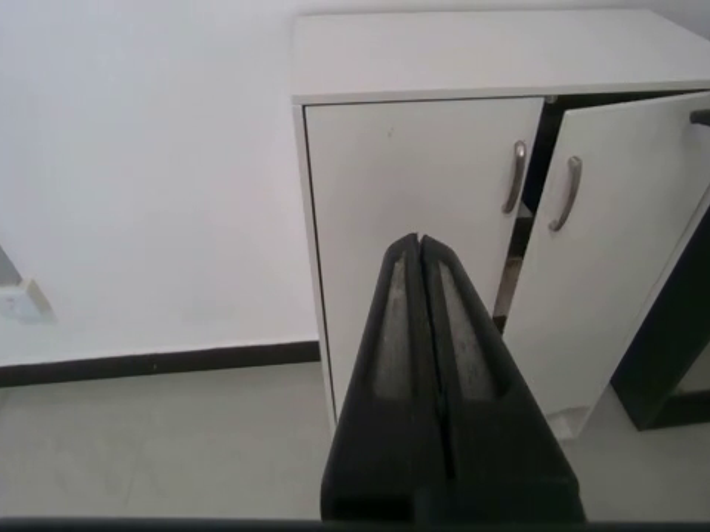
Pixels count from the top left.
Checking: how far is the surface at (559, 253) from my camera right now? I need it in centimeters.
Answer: approximately 58.9 cm
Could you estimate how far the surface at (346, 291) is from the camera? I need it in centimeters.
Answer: approximately 58.1 cm
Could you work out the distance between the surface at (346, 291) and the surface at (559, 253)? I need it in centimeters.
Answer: approximately 26.7 cm
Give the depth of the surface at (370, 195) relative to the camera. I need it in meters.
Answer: approximately 0.495 m
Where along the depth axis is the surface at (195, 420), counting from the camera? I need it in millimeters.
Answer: approximately 991 mm
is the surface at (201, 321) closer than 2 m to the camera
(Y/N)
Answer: Y
